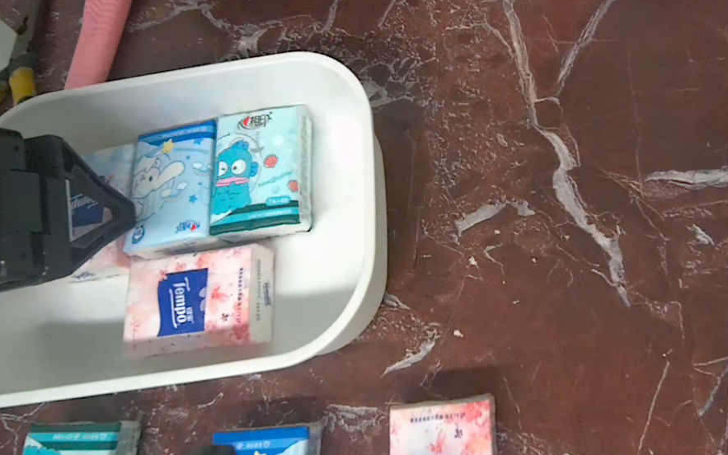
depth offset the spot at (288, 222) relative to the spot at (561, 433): 0.051 m
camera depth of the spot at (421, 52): 0.388 m
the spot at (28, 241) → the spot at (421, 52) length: 0.239 m
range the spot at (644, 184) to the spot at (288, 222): 0.216 m
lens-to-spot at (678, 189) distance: 0.306 m
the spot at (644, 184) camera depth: 0.314 m
